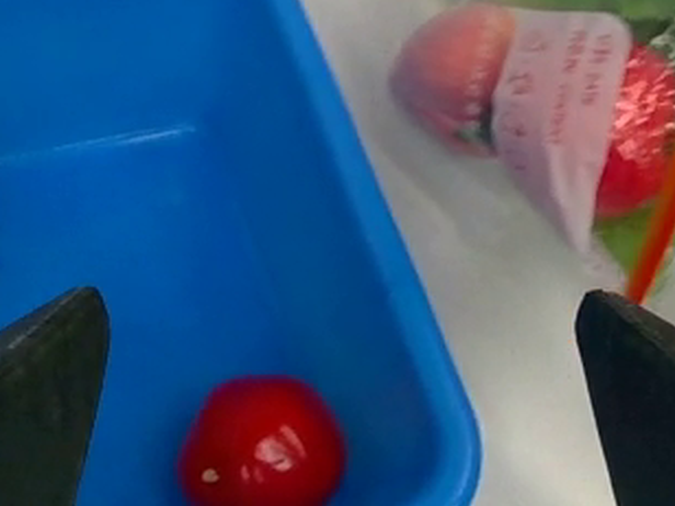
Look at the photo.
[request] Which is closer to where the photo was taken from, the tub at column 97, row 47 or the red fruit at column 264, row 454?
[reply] red fruit
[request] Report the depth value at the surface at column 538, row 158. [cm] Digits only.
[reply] 34.5
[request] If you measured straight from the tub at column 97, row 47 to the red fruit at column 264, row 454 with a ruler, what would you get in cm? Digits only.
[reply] 23.0
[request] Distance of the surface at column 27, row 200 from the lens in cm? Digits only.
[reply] 48.2
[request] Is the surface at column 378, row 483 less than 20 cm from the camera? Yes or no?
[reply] no
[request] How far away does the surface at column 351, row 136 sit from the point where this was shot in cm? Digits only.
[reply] 39.3
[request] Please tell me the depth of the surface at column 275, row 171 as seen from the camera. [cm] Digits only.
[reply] 45.1
